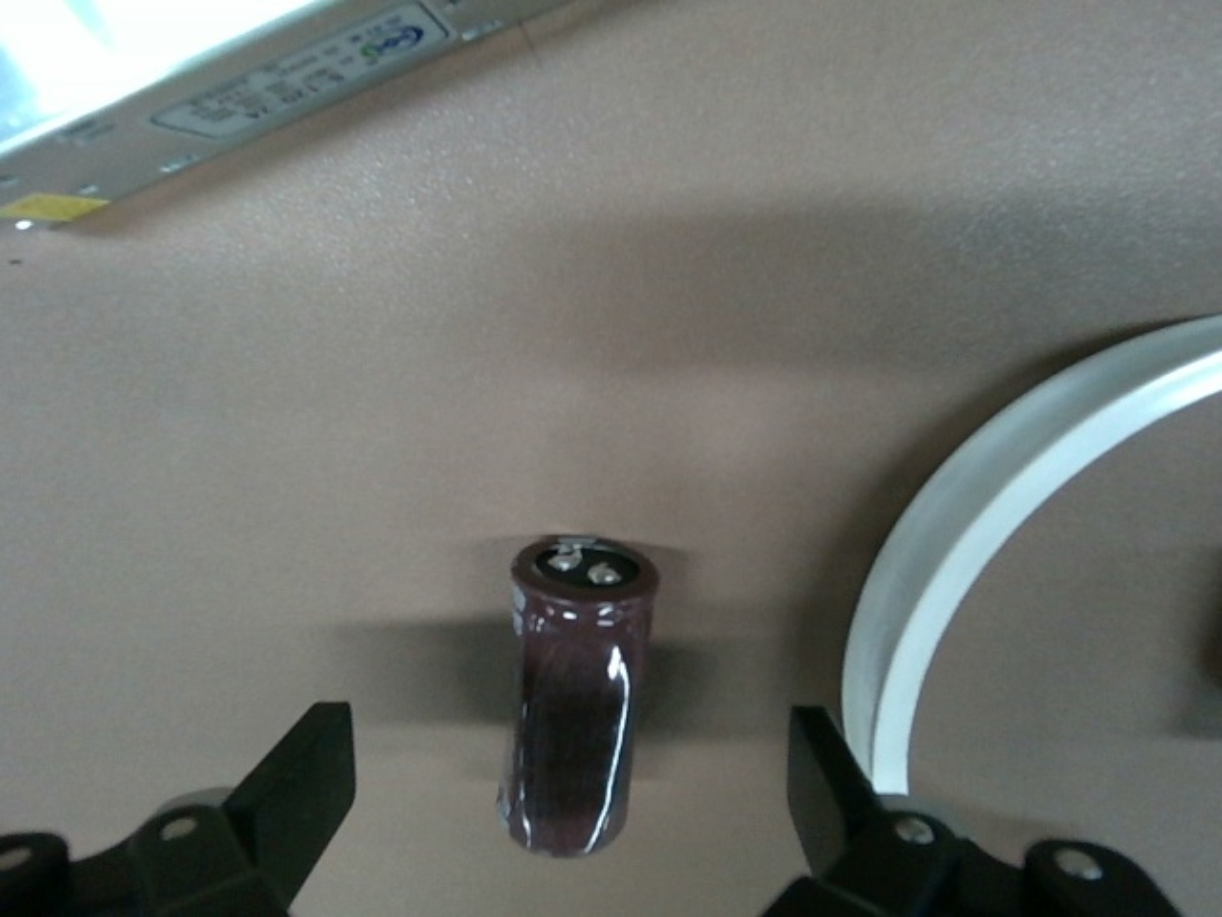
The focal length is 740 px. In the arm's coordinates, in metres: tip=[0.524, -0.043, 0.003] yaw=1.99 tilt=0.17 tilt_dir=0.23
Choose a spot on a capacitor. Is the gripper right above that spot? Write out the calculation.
Capacitor: at (579, 696)
Going straight down, the gripper lands at: (570, 746)
Error right in the image: about 0.004 m
Error up in the image: about 0.022 m
Image right, in the arm's axes = (cos(yaw), sin(yaw)) = (cos(1.99), sin(1.99)) = (-0.407, 0.913)
Image up, in the arm's axes = (-sin(yaw), cos(yaw)) = (-0.913, -0.407)
Move = error right * image right + error up * image up = 0.004 * (-0.407, 0.913) + 0.022 * (-0.913, -0.407) = (-0.022, -0.005) m
New position = tip + move = (0.524, -0.043) + (-0.022, -0.005) = (0.502, -0.048) m
Distance to move = sqrt((-0.022)^2 + (-0.005)^2) = 0.023 m
Lined up (within 0.02 m)? 0.023 >= 0.02, so no
